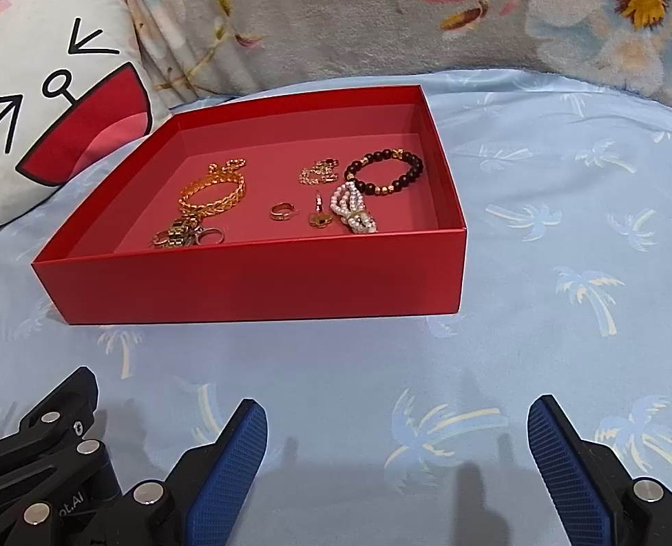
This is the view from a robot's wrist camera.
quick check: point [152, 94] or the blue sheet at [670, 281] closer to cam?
the blue sheet at [670, 281]

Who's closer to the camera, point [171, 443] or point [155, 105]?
point [171, 443]

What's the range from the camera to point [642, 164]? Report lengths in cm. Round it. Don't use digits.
twenty-eight centimetres

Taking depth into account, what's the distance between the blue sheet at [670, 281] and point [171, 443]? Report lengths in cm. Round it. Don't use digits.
twenty-eight centimetres

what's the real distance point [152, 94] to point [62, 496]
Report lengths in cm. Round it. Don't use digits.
fifty-three centimetres

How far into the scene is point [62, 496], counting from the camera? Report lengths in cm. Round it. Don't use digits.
eight centimetres

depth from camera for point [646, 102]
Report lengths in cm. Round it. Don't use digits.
thirty-five centimetres

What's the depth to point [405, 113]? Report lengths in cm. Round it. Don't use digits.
thirty-seven centimetres

